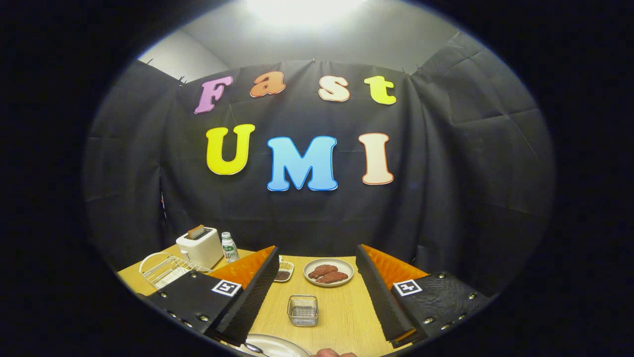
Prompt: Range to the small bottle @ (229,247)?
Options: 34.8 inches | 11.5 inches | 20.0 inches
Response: 20.0 inches

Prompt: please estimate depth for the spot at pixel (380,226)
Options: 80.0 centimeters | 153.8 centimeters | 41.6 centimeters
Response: 80.0 centimeters

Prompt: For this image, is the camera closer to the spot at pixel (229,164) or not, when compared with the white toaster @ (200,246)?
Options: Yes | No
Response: No

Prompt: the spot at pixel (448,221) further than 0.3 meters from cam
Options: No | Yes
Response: Yes

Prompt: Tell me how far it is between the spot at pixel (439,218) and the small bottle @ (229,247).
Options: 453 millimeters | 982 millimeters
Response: 982 millimeters

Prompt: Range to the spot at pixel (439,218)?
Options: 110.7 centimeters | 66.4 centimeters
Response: 66.4 centimeters

